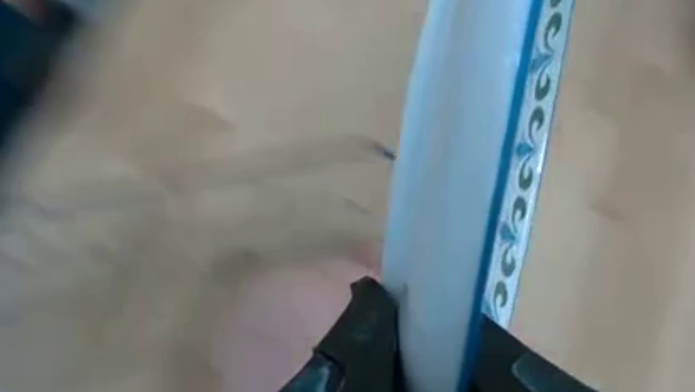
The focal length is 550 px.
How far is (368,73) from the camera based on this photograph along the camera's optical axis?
0.52m

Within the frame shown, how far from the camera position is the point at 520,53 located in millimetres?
71

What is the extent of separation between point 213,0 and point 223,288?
0.26 m

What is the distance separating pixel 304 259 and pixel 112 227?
157mm

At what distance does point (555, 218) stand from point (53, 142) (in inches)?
17.73

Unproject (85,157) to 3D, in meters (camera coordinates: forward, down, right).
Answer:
(0.447, -0.031, -0.215)

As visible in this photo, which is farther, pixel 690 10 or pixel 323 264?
pixel 690 10

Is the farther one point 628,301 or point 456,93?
point 628,301

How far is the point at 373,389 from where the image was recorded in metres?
0.06

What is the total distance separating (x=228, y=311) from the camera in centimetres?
44.1

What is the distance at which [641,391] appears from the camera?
1.631 ft

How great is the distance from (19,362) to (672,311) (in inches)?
22.65

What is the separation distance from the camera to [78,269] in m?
0.43

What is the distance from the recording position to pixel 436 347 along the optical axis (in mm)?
73

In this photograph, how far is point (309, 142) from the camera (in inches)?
19.30

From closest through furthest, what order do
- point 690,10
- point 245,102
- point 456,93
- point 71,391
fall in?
1. point 456,93
2. point 71,391
3. point 245,102
4. point 690,10

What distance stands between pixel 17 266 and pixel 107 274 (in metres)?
0.07

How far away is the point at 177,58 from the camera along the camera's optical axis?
1.588 feet

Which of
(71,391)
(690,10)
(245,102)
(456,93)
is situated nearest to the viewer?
(456,93)

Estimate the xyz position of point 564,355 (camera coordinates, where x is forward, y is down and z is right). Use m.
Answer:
(0.490, 0.145, 0.197)

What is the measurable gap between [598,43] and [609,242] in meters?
0.21

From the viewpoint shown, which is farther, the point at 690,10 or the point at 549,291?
the point at 690,10

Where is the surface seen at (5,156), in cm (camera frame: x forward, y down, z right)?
(43.3, -3.1, -27.2)
